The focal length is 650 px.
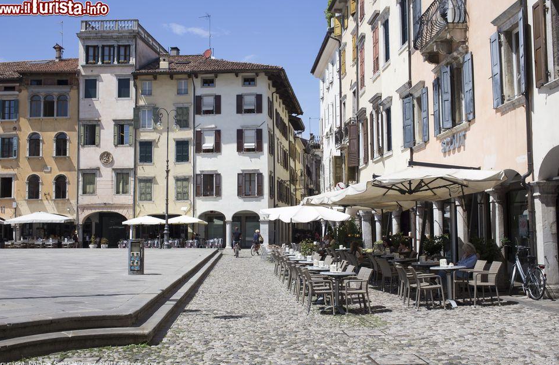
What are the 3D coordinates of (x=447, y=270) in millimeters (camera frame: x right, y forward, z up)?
(3181, 12300, -1677)

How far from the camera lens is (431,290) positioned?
1222 cm

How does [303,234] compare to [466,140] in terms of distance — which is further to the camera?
[303,234]

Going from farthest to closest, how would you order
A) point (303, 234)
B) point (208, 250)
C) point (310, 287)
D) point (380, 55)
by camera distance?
1. point (303, 234)
2. point (208, 250)
3. point (380, 55)
4. point (310, 287)

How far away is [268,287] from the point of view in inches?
682

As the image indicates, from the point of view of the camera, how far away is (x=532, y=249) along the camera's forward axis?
1325 centimetres

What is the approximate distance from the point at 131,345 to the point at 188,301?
5.80m

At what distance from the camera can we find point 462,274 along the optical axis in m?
12.9

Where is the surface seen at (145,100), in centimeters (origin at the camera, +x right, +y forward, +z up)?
(-1033, 5017, 634)

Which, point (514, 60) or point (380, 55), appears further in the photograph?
point (380, 55)

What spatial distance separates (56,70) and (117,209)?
11.8 metres

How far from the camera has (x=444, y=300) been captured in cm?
1202

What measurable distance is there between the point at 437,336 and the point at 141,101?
4390 centimetres

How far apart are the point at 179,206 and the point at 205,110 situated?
7653 mm

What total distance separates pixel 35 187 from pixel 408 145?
3647cm

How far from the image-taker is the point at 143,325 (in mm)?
9281

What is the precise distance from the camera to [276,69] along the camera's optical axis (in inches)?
1970

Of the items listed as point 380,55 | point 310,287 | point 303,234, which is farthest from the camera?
point 303,234

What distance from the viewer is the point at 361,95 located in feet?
97.1

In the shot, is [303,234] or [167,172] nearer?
[167,172]

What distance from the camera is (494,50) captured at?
49.6 feet

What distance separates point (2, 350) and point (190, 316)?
4.70 metres

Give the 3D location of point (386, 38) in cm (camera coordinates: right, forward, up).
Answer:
(421, 2543, 566)
